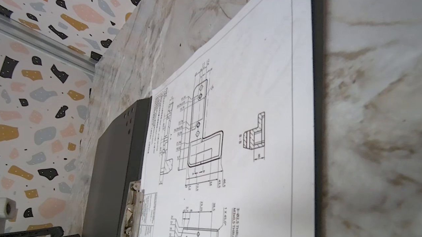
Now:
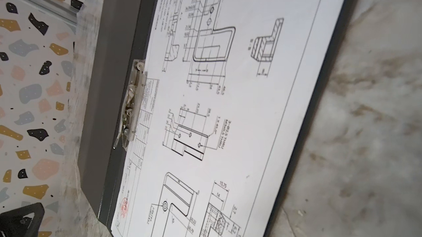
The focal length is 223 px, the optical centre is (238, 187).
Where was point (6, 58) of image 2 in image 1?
[26, 104]
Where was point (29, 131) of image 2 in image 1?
[39, 171]
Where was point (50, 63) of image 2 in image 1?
[66, 107]
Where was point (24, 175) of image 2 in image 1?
[29, 214]
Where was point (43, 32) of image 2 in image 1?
[62, 80]
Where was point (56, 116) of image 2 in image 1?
[67, 156]
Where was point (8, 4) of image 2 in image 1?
[34, 57]
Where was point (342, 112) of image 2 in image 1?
[377, 180]
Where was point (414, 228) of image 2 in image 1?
out of view
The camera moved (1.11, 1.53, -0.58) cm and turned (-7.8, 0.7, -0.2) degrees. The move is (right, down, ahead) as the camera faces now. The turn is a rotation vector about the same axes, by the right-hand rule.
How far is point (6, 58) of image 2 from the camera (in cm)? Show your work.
In image 1: (26, 104)
Lens distortion: small, but non-square pixels can throw off triangulation
Depth ~ 56.1 cm
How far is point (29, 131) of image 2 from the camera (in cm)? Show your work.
In image 1: (39, 171)
Lens distortion: small
With the camera's turn undone = (39, 171) rotated by (7.8, -0.7, 0.2) degrees = (30, 139)
Disparity in y = 139 - 131 = 8 px, too small to triangulate
Depth ~ 60.7 cm
